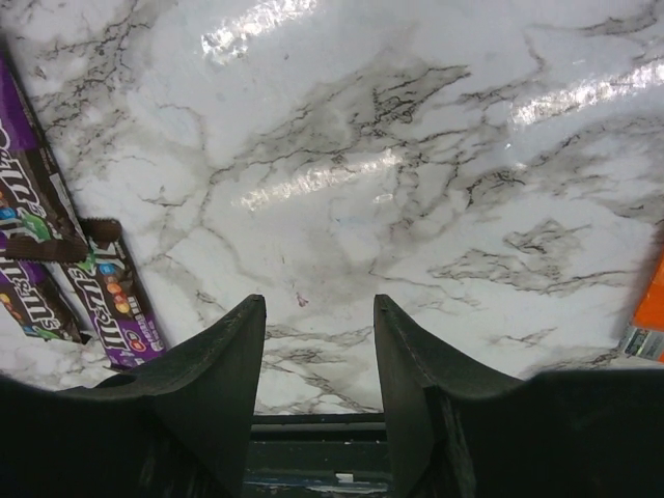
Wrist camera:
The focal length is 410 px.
The packet located at (105,280): how far in front of the fingers, along the direction the hand points in mm?
Answer:
75 millimetres
sideways offset the packet located at (105,280) vs gripper
(in mm)
Answer:
left by 143 millimetres
